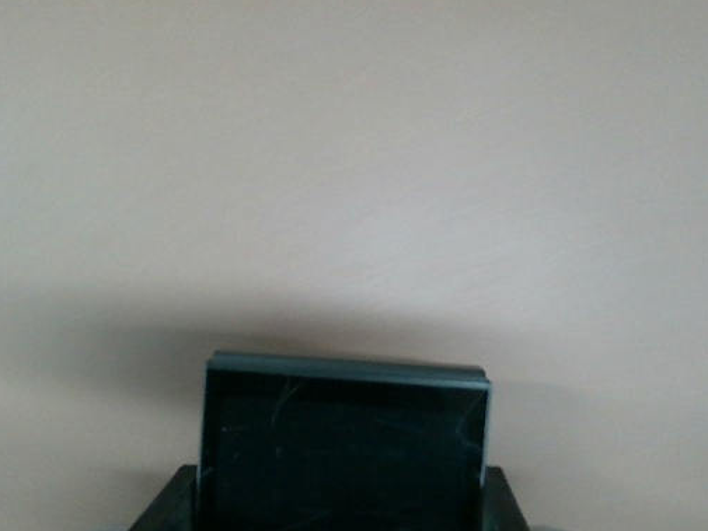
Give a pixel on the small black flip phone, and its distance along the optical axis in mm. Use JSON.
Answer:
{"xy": [341, 492], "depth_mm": 134}

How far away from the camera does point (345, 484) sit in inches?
5.26

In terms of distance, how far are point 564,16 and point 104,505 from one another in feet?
0.795

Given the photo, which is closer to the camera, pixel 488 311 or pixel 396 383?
pixel 396 383

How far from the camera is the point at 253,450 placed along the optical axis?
0.135 meters

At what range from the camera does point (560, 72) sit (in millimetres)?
197

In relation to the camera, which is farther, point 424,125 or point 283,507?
point 424,125

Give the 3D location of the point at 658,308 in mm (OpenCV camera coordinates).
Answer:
(111, 16, 190)

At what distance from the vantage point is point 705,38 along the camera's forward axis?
0.645ft

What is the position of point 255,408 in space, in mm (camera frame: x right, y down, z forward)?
(-24, 36, 135)

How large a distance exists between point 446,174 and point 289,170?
5.6cm

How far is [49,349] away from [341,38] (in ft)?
0.501

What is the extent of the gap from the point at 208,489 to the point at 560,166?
157 mm

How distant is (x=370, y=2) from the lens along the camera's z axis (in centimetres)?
20.1

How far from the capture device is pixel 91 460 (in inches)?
7.58

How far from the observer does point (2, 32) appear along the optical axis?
0.204m

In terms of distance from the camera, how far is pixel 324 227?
196 millimetres
